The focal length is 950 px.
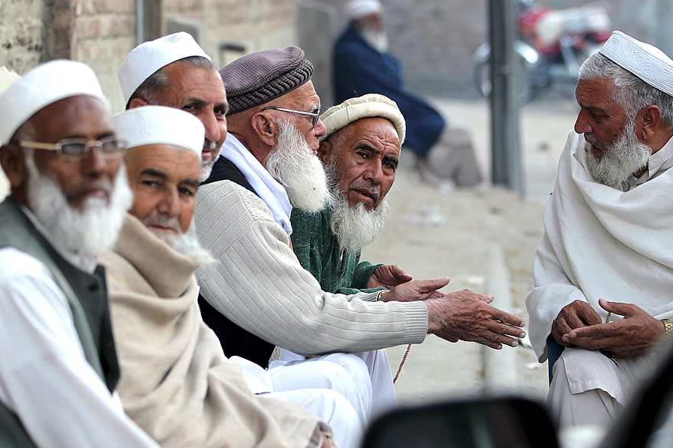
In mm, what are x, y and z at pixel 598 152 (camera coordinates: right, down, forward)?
(1040, -283, 3735)

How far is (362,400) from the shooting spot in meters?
3.28

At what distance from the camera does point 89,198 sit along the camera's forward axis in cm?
212

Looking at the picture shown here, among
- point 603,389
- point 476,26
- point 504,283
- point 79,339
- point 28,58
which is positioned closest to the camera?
point 79,339

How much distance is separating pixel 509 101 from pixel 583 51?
7.60m

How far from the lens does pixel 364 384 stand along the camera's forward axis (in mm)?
3327

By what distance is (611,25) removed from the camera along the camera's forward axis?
20.4 metres

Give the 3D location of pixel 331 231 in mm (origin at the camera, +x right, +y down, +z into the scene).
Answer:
(-19, 31, 3847)

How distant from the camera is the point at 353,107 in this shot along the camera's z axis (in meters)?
3.87

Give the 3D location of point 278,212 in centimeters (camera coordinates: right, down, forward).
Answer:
(-20, -4, 329)

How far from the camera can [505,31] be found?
1161cm

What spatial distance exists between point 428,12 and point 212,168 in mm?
18291

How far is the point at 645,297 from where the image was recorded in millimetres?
3639

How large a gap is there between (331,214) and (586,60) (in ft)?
3.94

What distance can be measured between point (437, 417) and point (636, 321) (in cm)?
202

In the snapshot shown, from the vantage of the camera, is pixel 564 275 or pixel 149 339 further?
pixel 564 275

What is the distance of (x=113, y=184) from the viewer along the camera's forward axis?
2.17 metres

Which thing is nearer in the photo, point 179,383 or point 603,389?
point 179,383

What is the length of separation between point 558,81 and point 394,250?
442 inches

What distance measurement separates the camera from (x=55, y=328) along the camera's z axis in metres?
1.96

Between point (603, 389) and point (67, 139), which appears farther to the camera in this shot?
point (603, 389)

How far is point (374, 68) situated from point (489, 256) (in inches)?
182

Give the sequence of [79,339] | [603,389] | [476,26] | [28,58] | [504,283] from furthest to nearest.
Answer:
1. [476,26]
2. [504,283]
3. [28,58]
4. [603,389]
5. [79,339]
